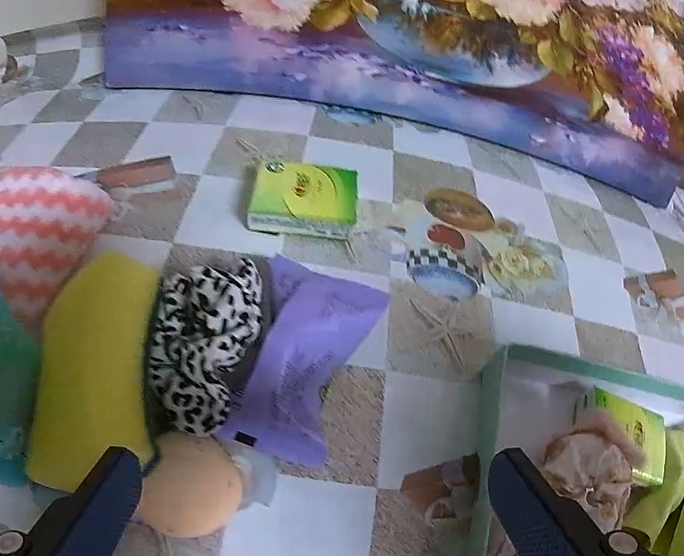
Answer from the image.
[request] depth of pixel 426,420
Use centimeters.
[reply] Looks like 21.2 cm.
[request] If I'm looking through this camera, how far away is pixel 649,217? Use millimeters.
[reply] Pixel 649,217 sits about 366 mm away.
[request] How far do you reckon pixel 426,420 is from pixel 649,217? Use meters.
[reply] About 0.347 m apart.
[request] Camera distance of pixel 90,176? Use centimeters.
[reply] Pixel 90,176 sits about 27.9 cm away.
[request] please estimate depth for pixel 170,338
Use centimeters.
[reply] Maybe 17.5 cm.
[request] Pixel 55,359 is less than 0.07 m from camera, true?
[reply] No
